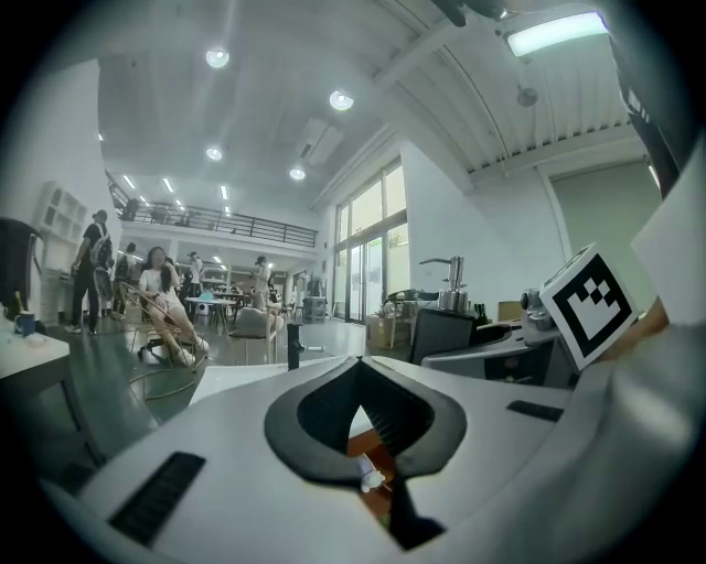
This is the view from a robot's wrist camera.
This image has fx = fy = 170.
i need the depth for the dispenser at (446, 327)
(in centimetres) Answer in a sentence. The dispenser at (446, 327) has a depth from the camera of 14.8 cm.
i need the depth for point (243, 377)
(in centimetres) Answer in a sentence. Point (243, 377) has a depth from the camera of 43.4 cm.
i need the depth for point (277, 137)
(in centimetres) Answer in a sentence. Point (277, 137) has a depth from the camera of 384.6 cm.
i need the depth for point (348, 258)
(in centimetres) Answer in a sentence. Point (348, 258) has a depth from the camera of 525.5 cm.
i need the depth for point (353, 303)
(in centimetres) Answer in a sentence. Point (353, 303) has a depth from the camera of 492.6 cm.
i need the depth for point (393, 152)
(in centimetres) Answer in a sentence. Point (393, 152) has a depth from the camera of 373.2 cm.
